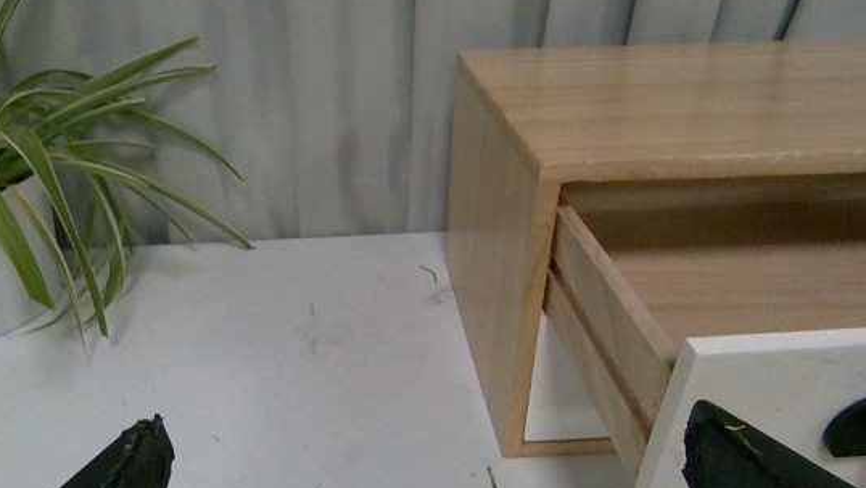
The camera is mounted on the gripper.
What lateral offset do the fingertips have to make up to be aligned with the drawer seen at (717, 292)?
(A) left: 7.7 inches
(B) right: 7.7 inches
(B)
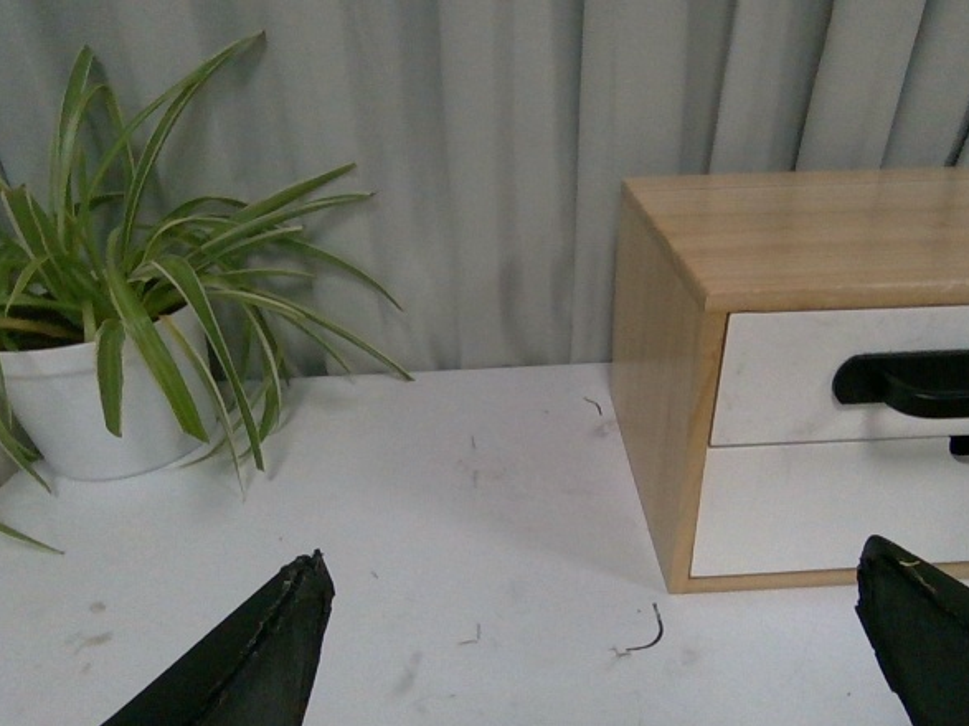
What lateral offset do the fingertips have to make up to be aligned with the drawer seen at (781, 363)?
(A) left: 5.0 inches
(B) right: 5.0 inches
(B)
